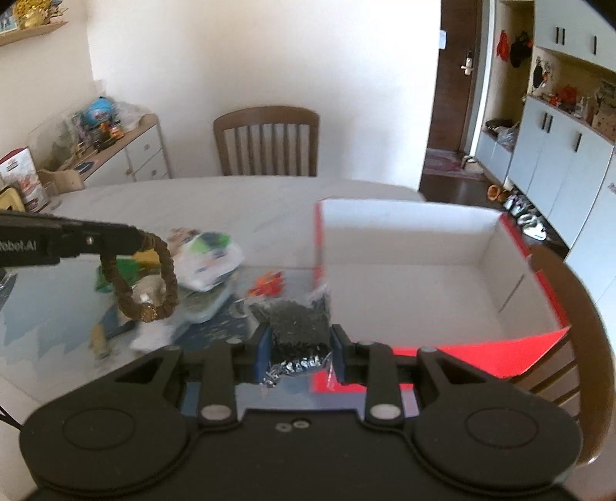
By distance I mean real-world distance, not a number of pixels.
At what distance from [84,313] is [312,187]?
1.676ft

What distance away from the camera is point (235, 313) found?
1.213ft

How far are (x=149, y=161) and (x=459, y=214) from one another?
126.4cm

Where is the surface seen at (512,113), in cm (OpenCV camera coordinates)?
(217.3, -154.2, 205.5)

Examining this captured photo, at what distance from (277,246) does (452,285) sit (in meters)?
0.29

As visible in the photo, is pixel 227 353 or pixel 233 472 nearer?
pixel 233 472

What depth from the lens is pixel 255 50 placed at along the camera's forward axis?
939 mm

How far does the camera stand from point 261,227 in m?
0.51

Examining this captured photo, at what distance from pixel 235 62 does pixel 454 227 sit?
1.12 m

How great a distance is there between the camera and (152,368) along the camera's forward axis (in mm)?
80

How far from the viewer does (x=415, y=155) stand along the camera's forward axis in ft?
4.07

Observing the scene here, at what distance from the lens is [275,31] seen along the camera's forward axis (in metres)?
0.88

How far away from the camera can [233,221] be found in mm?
521

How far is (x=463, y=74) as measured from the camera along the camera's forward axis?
207.8 centimetres

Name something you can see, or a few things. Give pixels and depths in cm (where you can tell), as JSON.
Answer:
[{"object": "hair tie", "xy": [143, 281]}, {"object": "plastic packet", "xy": [210, 260], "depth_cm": 36.4}, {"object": "box", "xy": [424, 270], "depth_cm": 41.4}]

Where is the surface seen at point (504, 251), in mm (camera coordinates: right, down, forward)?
(290, -17, 336)

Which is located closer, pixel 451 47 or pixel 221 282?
pixel 221 282

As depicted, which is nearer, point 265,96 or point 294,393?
point 294,393
